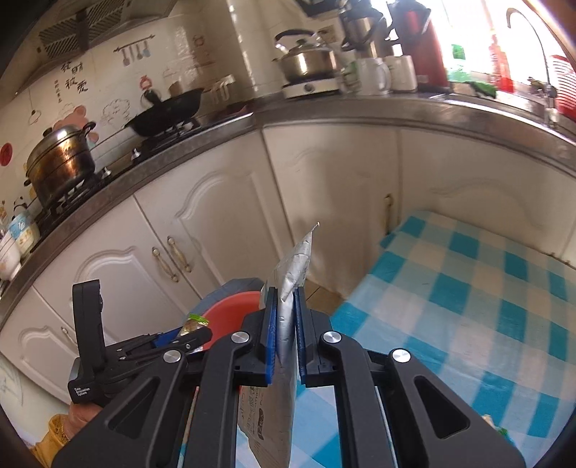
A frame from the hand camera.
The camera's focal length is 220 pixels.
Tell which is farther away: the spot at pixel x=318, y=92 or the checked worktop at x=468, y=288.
The spot at pixel x=318, y=92
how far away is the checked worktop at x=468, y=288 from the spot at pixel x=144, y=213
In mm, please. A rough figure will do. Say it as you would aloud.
Six hundred seventy-eight millimetres
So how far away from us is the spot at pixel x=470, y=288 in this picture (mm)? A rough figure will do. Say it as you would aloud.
Two hundred twenty-six millimetres
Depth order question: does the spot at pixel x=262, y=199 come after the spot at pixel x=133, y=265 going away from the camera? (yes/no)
Yes
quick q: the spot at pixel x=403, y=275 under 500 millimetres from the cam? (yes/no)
Yes
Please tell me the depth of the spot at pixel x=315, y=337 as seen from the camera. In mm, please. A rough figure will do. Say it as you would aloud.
Seventy-eight millimetres
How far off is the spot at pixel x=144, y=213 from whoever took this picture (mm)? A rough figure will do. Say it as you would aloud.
Four hundred seventy-five millimetres
